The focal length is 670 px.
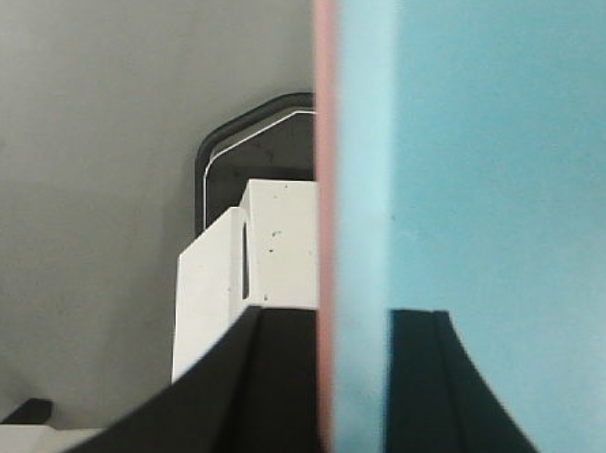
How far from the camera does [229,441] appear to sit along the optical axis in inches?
3.18

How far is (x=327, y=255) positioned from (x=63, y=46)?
3.197ft

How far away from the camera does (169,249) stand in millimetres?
1058

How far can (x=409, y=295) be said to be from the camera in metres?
0.190

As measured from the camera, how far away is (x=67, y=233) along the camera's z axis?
1.033m

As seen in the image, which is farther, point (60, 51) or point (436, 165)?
point (60, 51)

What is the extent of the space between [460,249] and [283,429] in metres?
0.112

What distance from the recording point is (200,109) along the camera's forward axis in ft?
3.311

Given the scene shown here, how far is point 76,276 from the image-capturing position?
105.5 cm

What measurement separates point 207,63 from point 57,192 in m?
0.292

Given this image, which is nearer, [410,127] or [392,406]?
[392,406]

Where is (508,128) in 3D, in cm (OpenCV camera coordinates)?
(5.5, -2.6, 17.7)

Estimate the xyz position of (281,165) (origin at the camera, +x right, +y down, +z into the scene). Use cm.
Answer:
(-3.4, -9.6, 105.2)

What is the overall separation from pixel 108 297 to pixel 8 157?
0.828 ft

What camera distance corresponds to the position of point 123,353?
3.564 ft

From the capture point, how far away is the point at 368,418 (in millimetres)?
82

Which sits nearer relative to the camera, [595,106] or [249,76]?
[595,106]

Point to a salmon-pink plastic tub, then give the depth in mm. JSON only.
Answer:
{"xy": [326, 78], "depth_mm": 80}
